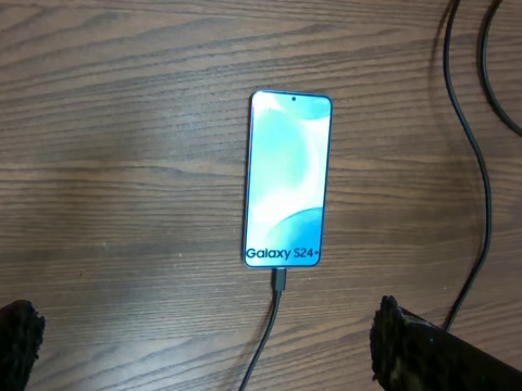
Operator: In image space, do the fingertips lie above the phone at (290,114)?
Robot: No.
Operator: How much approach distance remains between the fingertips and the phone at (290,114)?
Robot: Projected onto the approach axis, the distance from the fingertips to the phone at (290,114) comes to 24.1 cm.
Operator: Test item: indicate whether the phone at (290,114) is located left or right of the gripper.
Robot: The phone at (290,114) lies to the gripper's right.
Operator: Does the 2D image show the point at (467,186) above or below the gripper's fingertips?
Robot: The point at (467,186) appears above the gripper's fingertips in the 2D image.
